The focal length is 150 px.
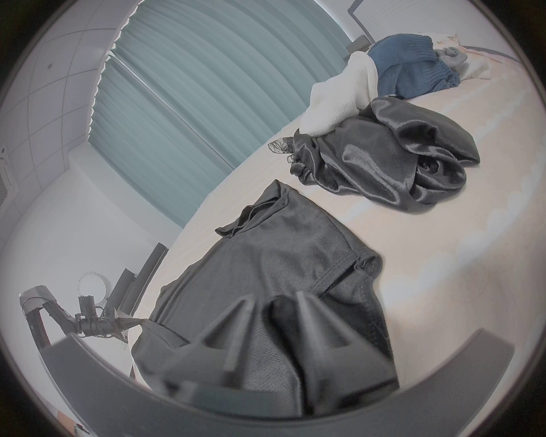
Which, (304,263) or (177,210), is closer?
(304,263)

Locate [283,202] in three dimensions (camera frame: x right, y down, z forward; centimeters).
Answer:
(1.4, -2.3, 20.6)

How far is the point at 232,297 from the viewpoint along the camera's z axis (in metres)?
0.15

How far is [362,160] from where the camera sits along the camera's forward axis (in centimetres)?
11.1

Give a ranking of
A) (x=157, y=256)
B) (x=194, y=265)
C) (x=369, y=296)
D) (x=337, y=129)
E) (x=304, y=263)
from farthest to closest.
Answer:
(x=157, y=256), (x=194, y=265), (x=337, y=129), (x=304, y=263), (x=369, y=296)

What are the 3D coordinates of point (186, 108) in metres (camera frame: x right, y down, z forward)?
(-0.901, -1.146, 1.178)

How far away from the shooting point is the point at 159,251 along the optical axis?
193.4cm

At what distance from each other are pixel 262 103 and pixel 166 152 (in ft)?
4.25

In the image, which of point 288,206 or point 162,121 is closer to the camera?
point 288,206

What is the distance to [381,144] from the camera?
9.5cm

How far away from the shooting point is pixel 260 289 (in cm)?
13.5

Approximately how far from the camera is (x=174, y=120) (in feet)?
4.06

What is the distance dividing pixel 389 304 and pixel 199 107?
5.967 ft

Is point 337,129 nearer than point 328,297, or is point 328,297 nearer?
point 328,297

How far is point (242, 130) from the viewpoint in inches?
52.87

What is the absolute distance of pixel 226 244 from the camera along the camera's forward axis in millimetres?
250

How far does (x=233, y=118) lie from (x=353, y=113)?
1481 millimetres

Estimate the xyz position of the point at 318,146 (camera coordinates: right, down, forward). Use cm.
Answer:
(6.0, -9.3, 17.5)

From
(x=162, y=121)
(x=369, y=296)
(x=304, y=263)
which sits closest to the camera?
(x=369, y=296)

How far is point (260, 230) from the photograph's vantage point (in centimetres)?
20.4

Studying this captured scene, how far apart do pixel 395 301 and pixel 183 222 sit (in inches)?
110.13

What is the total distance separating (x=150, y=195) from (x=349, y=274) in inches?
109.86

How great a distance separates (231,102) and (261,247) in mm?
1562
